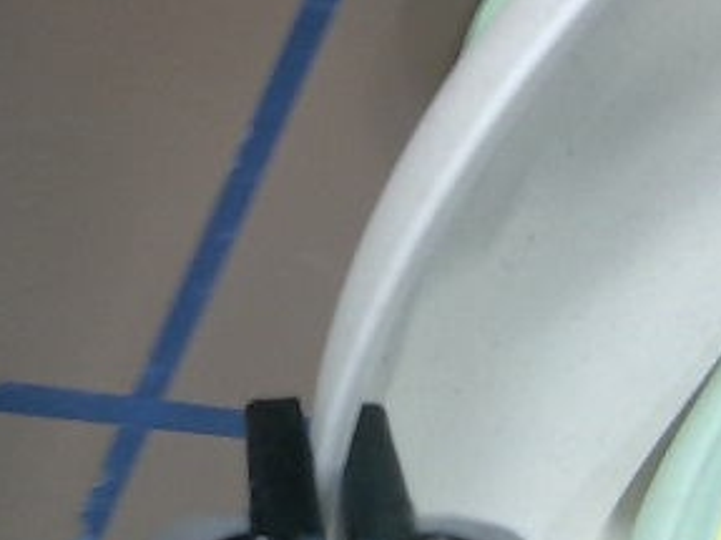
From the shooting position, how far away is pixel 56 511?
0.328 m

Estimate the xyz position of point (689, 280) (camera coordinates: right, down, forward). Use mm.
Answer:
(47, 1, 175)

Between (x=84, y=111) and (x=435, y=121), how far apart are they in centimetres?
16.1

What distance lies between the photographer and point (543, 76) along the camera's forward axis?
126 millimetres

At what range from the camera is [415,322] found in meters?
0.151

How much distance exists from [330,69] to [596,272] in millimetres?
141

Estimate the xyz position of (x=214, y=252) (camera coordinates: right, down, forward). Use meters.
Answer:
(-0.038, -0.005, 0.305)

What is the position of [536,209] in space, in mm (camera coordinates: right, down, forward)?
(22, -8, 151)

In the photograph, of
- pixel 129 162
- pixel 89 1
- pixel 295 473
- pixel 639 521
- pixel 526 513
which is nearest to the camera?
pixel 295 473

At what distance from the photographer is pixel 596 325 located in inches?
6.79

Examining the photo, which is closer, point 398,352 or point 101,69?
point 398,352

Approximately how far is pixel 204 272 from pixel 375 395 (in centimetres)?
16.4

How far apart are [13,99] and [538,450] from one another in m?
0.147

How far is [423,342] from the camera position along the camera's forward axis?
15.5 centimetres

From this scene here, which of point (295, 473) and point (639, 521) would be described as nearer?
point (295, 473)

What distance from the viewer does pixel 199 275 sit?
30.7 cm

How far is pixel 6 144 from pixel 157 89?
38 millimetres

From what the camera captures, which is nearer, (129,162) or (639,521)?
(639,521)

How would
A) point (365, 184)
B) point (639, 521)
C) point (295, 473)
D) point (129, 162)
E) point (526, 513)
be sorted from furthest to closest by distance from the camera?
point (365, 184) > point (129, 162) > point (639, 521) > point (526, 513) > point (295, 473)

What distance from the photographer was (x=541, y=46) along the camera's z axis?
0.400ft

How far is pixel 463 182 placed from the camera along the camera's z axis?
12.5cm

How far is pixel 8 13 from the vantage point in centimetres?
25.2
